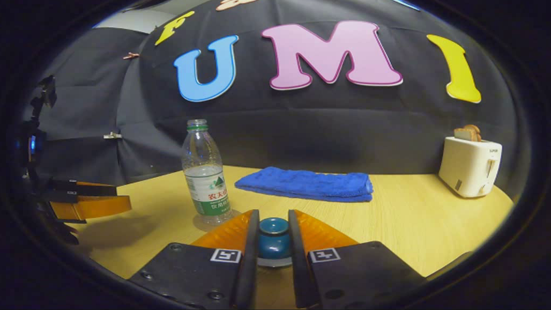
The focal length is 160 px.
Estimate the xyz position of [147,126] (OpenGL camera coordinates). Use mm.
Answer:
(-630, 167, -590)

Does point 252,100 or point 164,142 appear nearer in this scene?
point 252,100

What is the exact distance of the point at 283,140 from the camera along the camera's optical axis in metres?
0.504

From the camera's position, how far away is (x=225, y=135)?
0.576m

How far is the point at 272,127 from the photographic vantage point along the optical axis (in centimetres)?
50.1

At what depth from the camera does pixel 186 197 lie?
1.217ft

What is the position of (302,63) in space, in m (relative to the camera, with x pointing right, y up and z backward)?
(0.079, 0.296, -0.386)

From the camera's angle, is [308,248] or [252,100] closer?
[308,248]

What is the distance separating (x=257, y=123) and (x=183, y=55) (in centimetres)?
53.9

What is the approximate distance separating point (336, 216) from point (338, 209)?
0.089 feet

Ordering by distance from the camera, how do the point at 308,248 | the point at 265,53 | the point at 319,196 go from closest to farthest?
the point at 308,248 → the point at 319,196 → the point at 265,53

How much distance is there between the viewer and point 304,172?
48.3cm

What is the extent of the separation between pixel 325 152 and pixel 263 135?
202mm

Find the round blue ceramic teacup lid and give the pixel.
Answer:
[273, 238]

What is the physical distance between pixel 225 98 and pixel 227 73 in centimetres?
10.8

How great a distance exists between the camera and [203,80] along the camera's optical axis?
51.0cm

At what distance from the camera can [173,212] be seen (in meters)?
0.285

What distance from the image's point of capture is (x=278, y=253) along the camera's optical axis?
10.1 centimetres
